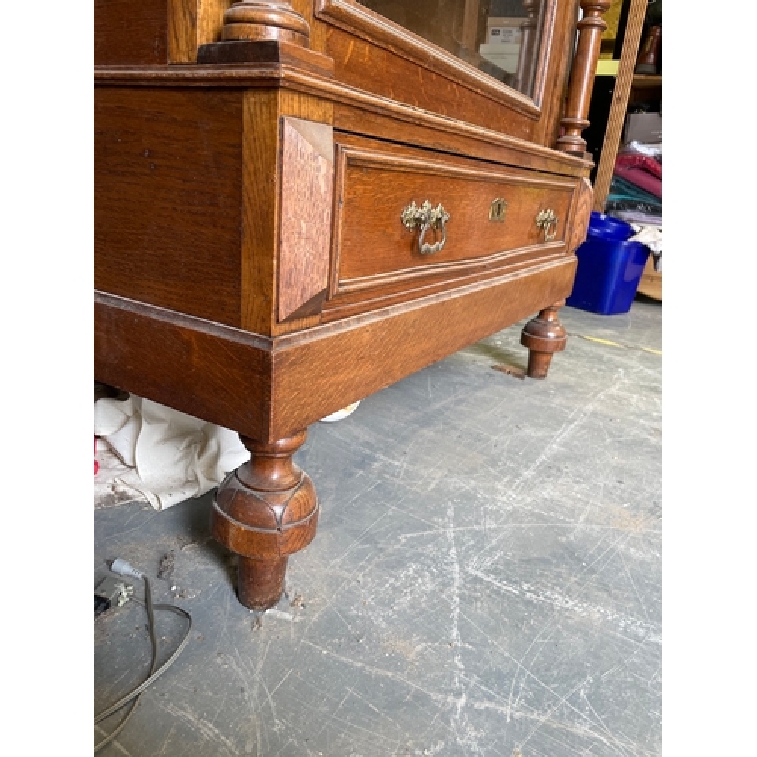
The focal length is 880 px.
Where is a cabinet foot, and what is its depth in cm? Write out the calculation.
Position in the image: (265, 517)
Edge pixels: (253, 609), (279, 439)
Size in the image = √((279 - 253)² + (609 - 439)²) = 172 px
Physical size ≈ 19.0 cm
Depth = focal length · physical size / size in the image = 880 · 19.0 / 172 = 97.2 cm
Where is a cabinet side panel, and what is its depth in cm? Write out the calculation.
Position in the image: (170, 199)
Edge pixels: (158, 90), (179, 311)
Size in the image = √((179 - 158)² + (311 - 90)²) = 222 px
Physical size ≈ 22.6 cm
Depth = focal length · physical size / size in the image = 880 · 22.6 / 222 = 89.6 cm
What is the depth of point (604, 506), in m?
1.333
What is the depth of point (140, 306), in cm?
94.8
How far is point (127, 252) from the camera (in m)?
0.942
